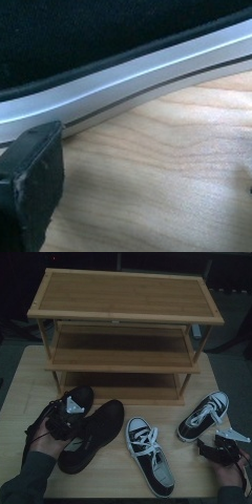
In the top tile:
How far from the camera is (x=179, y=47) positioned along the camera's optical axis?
100 mm

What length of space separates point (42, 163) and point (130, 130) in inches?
1.94

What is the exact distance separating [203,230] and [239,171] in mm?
25

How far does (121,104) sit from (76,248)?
0.168ft

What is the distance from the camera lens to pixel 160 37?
0.097 meters

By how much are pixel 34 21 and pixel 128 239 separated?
0.225 feet

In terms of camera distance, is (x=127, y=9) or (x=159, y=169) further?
(x=159, y=169)

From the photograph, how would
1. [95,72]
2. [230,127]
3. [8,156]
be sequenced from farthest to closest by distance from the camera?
[230,127]
[95,72]
[8,156]

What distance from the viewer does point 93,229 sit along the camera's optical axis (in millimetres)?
100

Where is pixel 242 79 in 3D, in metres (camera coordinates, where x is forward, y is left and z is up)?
(0.128, -0.048, 0.019)

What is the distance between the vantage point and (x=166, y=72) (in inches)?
4.27

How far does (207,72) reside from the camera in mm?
121

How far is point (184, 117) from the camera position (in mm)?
120

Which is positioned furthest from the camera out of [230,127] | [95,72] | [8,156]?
[230,127]

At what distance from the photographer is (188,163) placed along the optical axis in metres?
0.111

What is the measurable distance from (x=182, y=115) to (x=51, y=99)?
0.051 metres

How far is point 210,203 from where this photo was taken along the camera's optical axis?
0.104 meters

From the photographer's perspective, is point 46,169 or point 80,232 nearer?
point 46,169

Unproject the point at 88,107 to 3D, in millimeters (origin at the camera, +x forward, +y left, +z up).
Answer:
(105, 12, 6)

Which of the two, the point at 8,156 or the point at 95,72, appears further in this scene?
the point at 95,72

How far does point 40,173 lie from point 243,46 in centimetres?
8.3

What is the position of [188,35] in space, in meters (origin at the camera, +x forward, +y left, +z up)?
(0.100, -0.020, 0.028)

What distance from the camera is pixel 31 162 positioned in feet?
0.227
